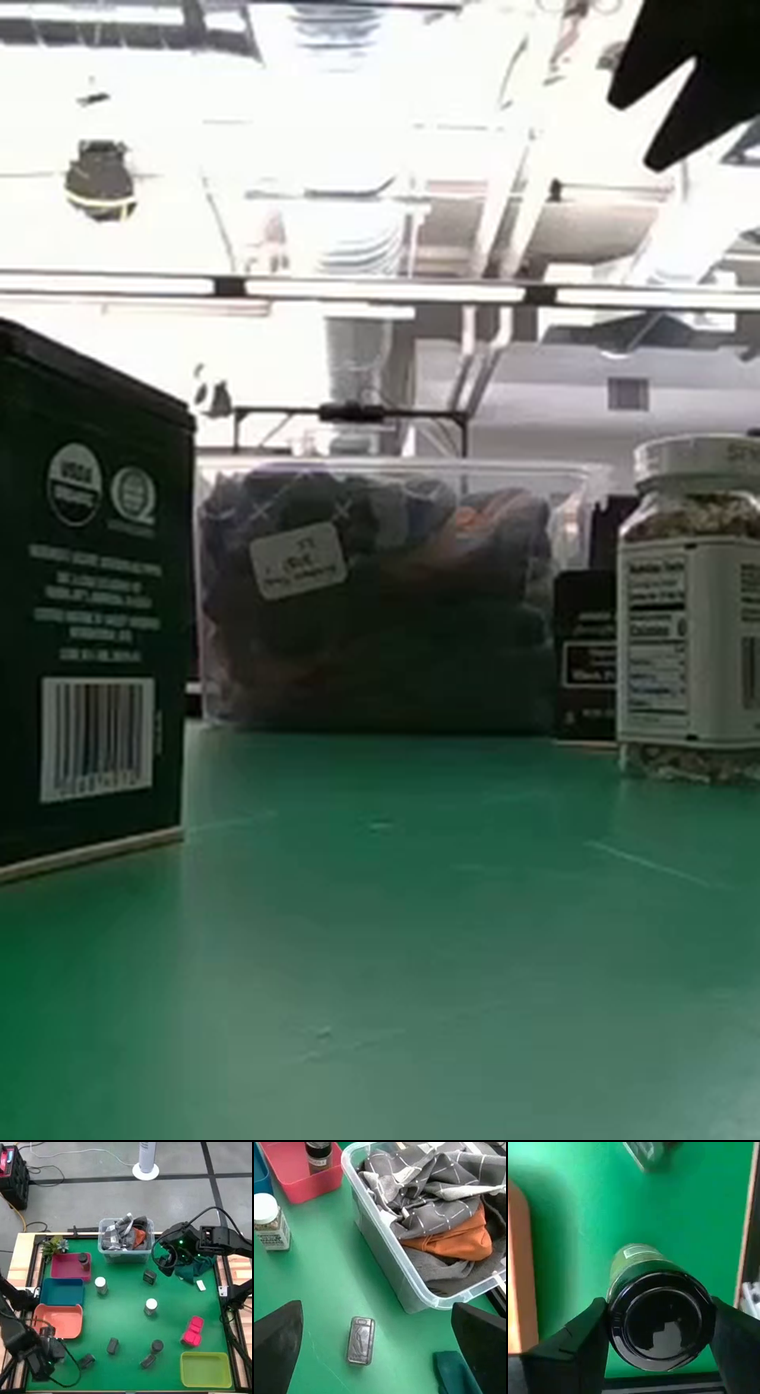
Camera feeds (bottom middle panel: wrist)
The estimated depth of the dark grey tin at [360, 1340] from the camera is 30.9 cm.
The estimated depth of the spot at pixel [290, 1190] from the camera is 42.1 cm.
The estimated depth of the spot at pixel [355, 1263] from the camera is 44.0 cm.
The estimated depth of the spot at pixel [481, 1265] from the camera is 34.0 cm.
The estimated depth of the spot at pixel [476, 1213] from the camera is 33.0 cm.
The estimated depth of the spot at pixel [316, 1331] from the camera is 38.4 cm.
